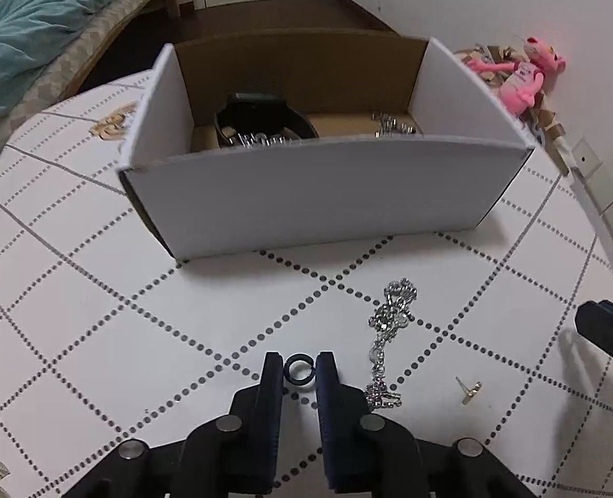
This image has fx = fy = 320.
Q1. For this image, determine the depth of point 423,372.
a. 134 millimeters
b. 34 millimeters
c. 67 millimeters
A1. a

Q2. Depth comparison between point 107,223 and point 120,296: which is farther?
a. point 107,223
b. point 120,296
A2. a

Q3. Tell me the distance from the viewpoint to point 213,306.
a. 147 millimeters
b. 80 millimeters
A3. a

